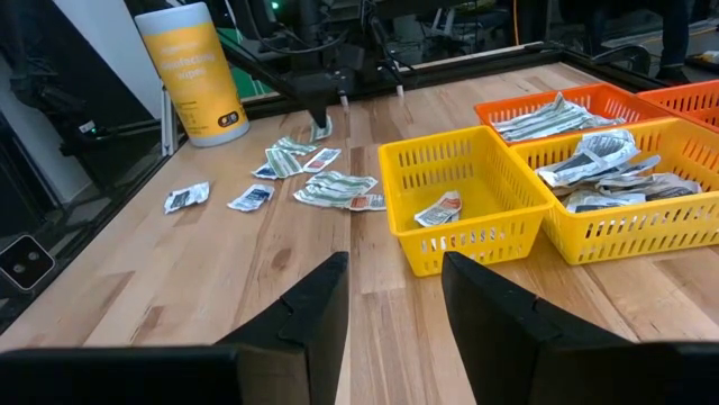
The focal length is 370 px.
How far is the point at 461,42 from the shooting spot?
2.82 m

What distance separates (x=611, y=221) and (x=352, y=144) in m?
0.36

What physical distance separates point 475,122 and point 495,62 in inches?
10.06

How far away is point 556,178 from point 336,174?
0.825 feet

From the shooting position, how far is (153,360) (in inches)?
1.41

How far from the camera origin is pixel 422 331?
0.25 metres

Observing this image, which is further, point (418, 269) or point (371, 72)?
point (371, 72)

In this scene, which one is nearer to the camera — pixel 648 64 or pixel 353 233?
pixel 353 233

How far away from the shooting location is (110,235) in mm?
437

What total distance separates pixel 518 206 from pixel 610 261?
0.248 ft

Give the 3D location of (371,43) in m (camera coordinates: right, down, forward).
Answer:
(0.012, -0.286, 0.651)

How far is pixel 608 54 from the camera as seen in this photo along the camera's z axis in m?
0.58

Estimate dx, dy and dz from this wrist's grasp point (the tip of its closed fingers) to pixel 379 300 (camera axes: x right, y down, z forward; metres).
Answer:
(0.001, 0.055, 0.169)

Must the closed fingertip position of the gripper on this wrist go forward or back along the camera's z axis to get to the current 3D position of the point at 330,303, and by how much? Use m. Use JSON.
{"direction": "back", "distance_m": 0.033}

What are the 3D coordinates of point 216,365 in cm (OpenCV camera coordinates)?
(-1.5, 1.6, 3.6)

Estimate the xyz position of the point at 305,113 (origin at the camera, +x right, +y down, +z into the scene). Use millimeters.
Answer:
(-112, -171, 691)

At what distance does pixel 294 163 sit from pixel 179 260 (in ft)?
0.66

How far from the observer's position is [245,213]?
0.42m

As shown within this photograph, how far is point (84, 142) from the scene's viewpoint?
0.73 m

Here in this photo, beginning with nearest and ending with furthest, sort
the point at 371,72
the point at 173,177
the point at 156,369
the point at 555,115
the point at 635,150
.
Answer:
the point at 156,369 → the point at 635,150 → the point at 555,115 → the point at 173,177 → the point at 371,72

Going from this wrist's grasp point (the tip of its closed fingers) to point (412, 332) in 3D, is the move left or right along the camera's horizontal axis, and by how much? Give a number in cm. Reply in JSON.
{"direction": "right", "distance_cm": 2.2}

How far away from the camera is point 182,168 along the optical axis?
1.879 feet

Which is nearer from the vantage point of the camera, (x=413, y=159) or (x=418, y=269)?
(x=418, y=269)

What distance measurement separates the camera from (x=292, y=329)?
6.3 cm

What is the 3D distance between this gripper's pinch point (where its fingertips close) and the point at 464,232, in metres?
0.16

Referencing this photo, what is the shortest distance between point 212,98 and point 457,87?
1.388ft

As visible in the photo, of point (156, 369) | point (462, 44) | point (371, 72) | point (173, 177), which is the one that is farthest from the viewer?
point (462, 44)
